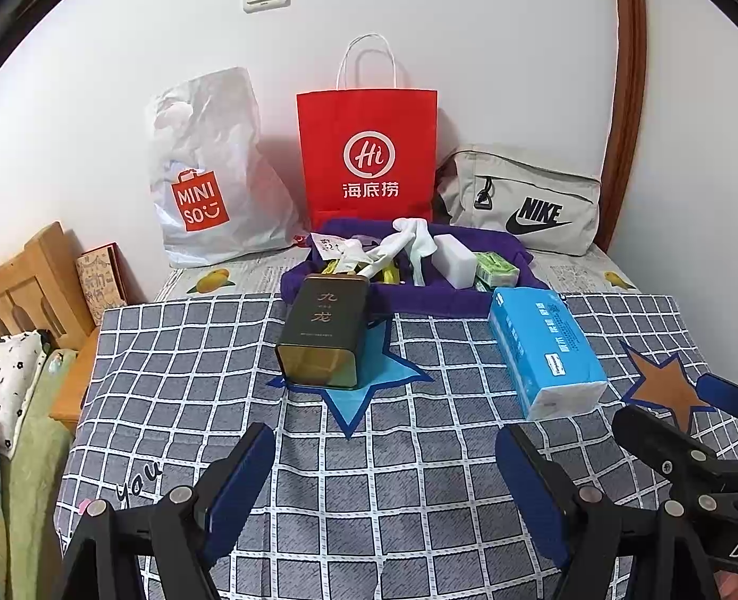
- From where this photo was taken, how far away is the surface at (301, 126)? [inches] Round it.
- Around 19 in.
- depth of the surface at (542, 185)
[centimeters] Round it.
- Around 53 cm.
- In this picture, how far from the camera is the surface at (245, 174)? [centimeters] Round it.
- Around 44 cm.
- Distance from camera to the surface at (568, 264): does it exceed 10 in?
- Yes.
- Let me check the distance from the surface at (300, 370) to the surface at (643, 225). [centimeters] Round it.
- Around 82 cm.
